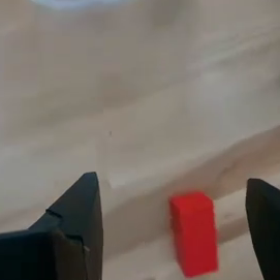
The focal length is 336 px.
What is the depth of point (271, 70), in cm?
29.1
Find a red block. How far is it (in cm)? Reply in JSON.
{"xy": [193, 235], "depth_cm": 26.6}
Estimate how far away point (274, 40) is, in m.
0.287
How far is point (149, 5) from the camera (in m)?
0.254
